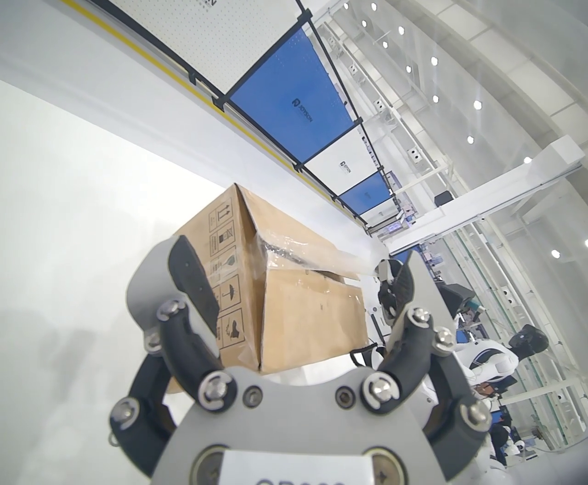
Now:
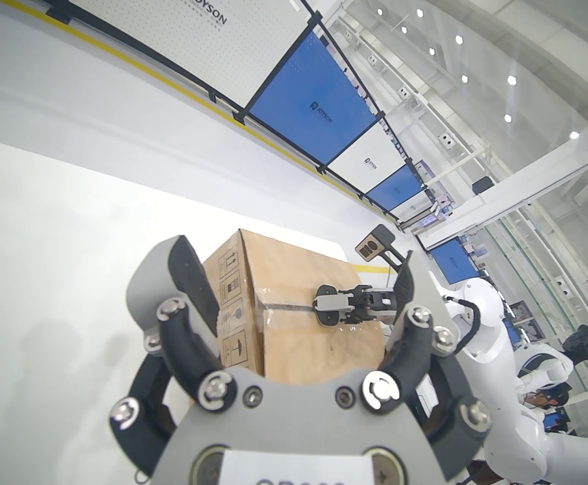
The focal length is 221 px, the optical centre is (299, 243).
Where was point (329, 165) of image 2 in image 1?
[305, 164]
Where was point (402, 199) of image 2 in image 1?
[372, 205]
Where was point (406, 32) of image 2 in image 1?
[387, 47]
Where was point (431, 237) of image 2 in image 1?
[395, 243]
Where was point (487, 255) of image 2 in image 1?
[442, 263]
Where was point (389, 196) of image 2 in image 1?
[360, 201]
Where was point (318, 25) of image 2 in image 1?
[307, 23]
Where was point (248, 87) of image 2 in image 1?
[231, 73]
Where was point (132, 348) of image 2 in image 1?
[107, 298]
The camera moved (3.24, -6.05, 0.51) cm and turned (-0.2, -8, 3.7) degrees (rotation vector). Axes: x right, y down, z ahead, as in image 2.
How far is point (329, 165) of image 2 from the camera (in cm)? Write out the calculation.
Same point in image 1: (305, 164)
Lens distortion: small
With the camera's turn undone = (305, 164) rotated by (0.2, 8, -3.7) degrees = (331, 161)
Parallax in y = 161 − 165 = -4 px, too small to triangulate
Depth ≈ 342.7 cm
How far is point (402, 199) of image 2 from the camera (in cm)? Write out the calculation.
Same point in image 1: (372, 205)
Lens distortion: small
With the camera's turn undone = (372, 205) rotated by (0.2, 8, -3.7) degrees = (405, 196)
Parallax in x = 405 − 402 = 3 px, too small to triangulate
Depth ≈ 530.5 cm
